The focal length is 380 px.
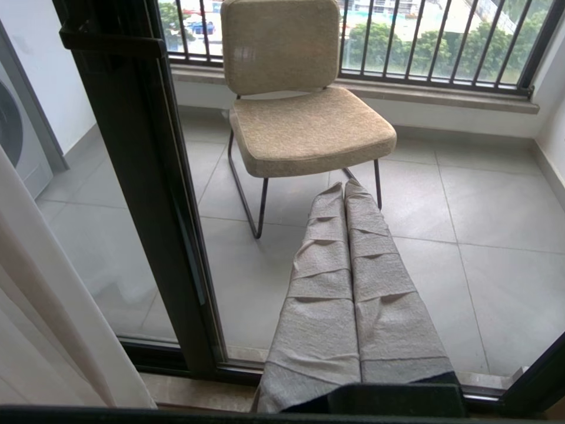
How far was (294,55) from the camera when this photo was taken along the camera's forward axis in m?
1.651

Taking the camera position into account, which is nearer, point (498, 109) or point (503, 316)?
point (503, 316)

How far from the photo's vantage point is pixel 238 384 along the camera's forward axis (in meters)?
1.119

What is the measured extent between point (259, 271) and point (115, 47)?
1110 mm

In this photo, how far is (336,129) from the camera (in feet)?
4.931

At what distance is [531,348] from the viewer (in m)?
1.205

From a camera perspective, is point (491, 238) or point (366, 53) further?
point (366, 53)

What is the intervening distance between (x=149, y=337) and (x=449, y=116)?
6.022 feet

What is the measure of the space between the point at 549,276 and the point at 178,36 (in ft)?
7.005

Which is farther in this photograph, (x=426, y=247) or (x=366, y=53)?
(x=366, y=53)

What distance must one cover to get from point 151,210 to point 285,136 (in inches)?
33.57

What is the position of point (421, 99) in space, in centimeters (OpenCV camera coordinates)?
(74.6, -60.1, 197.5)

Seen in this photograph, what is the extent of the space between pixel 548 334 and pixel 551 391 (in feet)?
1.351

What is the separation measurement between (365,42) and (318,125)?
734mm

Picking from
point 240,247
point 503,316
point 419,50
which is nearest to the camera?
point 503,316

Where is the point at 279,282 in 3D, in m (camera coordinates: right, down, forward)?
(-0.012, 0.269, 1.421)

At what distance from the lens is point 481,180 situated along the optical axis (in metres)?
1.847

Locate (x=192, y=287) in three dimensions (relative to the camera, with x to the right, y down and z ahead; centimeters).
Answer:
(-19.3, 16.2, 82.0)

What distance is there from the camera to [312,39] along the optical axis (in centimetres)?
163.3

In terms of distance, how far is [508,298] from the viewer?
135.2 cm

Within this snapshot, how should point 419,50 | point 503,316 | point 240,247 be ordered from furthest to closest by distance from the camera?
1. point 419,50
2. point 240,247
3. point 503,316

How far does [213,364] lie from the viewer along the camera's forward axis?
107.0cm

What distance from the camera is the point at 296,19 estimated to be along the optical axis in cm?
156.7
